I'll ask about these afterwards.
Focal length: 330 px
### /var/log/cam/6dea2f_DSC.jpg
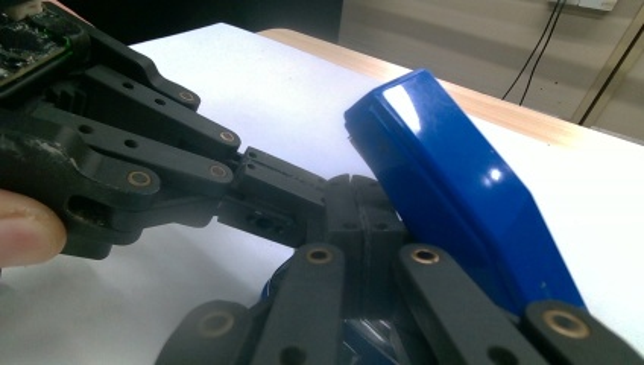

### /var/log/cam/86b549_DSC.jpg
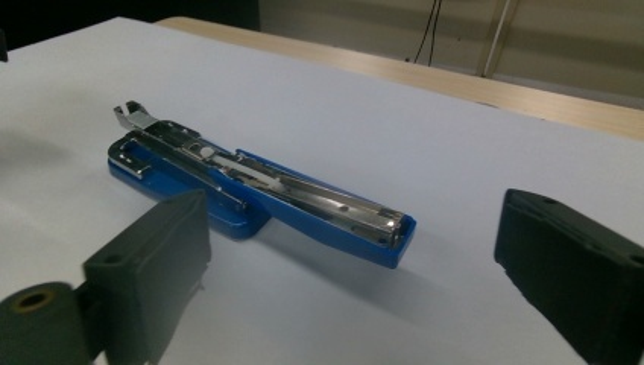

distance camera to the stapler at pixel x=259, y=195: 171 mm
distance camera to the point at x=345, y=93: 310 mm
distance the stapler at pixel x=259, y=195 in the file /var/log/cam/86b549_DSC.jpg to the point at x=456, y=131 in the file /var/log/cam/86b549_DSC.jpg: 171 mm
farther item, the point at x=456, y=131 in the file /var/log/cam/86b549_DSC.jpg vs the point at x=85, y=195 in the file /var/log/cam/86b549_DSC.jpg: the point at x=456, y=131 in the file /var/log/cam/86b549_DSC.jpg
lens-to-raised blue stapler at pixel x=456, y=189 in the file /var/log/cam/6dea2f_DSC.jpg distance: 66 mm
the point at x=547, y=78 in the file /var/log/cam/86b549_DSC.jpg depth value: 1203 mm
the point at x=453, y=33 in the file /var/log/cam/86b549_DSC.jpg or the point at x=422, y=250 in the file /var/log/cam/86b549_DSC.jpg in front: the point at x=422, y=250 in the file /var/log/cam/86b549_DSC.jpg
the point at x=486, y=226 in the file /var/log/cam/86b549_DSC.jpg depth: 191 mm
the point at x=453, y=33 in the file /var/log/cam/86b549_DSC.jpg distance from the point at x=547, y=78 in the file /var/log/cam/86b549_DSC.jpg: 378 mm
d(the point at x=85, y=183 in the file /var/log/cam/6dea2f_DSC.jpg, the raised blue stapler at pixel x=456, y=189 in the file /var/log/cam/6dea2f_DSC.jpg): 78 mm
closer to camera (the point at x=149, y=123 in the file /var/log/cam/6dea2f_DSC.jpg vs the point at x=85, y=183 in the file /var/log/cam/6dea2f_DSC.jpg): the point at x=85, y=183 in the file /var/log/cam/6dea2f_DSC.jpg
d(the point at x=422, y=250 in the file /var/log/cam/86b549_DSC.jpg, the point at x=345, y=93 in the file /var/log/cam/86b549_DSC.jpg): 180 mm
